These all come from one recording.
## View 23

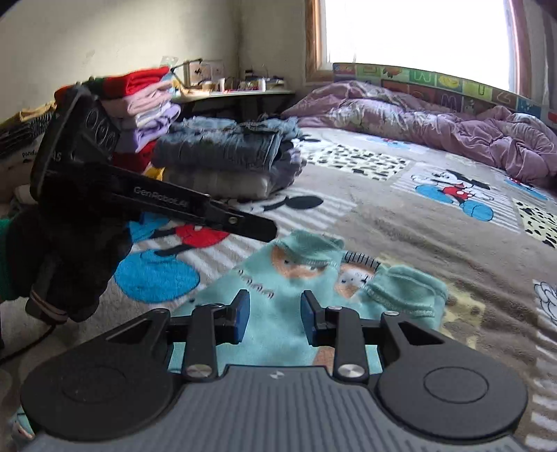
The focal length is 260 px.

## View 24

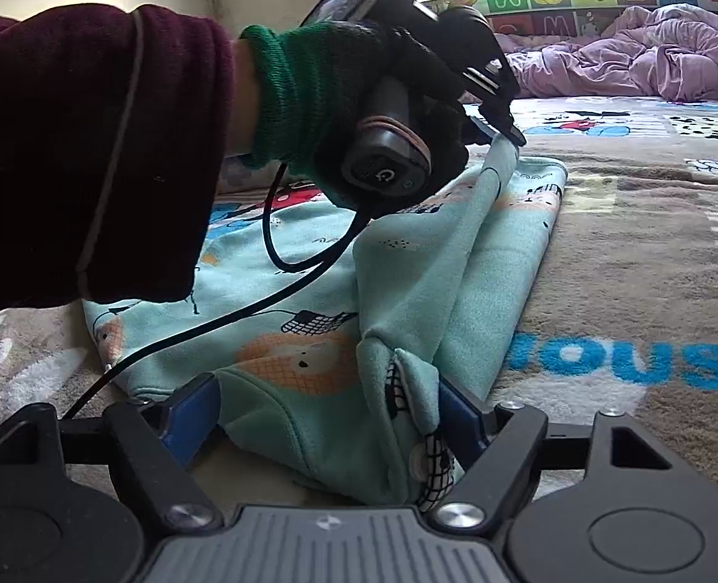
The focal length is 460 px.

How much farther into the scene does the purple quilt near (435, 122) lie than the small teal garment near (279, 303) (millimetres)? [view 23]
~794 mm
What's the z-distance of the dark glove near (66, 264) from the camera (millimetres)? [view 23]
~135 mm
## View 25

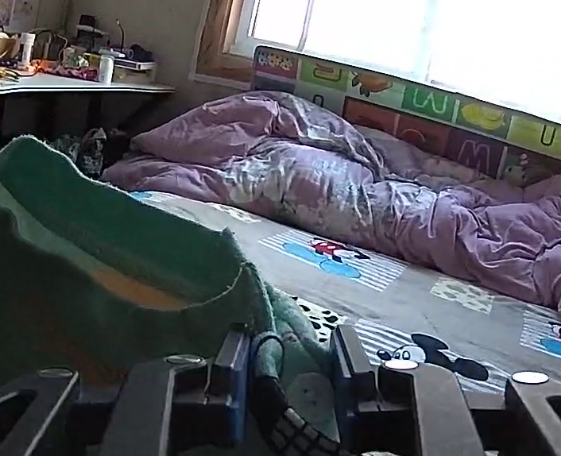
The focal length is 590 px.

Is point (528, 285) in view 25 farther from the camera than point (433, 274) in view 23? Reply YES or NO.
YES
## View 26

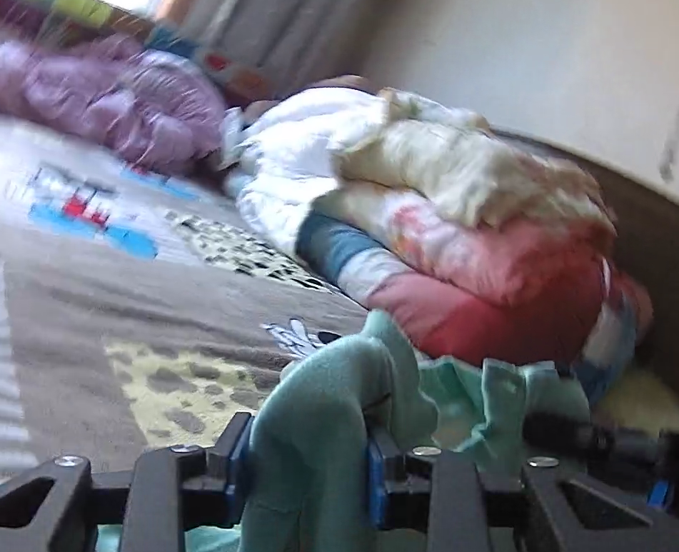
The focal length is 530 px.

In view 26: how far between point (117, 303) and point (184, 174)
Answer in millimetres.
~1012 mm
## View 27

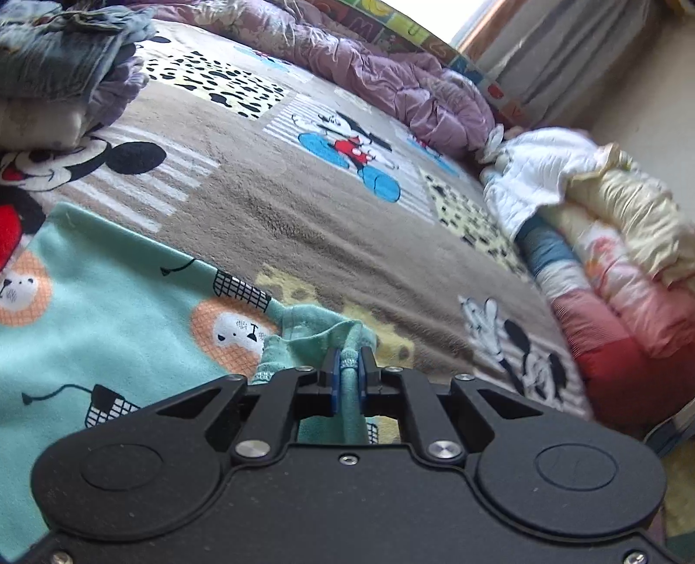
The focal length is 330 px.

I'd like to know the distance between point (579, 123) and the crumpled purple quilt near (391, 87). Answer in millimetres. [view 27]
~1130 mm
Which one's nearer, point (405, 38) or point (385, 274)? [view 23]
Point (385, 274)
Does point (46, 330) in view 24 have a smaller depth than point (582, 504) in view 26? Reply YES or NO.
NO
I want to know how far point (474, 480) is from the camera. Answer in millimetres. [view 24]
~68 mm
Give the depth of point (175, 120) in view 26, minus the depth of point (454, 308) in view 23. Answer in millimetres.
1202 mm
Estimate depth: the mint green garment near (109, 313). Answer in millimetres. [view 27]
~141 mm
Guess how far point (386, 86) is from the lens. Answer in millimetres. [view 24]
~217 mm
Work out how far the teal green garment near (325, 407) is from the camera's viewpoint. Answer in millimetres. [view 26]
~129 mm
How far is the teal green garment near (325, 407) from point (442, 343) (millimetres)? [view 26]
~713 mm
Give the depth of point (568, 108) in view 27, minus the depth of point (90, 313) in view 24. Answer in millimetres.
951 mm
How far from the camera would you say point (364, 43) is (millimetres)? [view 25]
~1864 mm
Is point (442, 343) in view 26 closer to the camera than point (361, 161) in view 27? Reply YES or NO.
NO
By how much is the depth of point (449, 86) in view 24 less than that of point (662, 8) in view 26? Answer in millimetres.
1028 mm
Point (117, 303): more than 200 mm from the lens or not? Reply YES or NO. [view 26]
YES
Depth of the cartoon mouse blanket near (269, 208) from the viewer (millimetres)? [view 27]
~286 mm
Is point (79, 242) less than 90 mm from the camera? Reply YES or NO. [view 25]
NO
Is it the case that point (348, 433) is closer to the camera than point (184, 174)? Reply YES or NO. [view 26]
YES
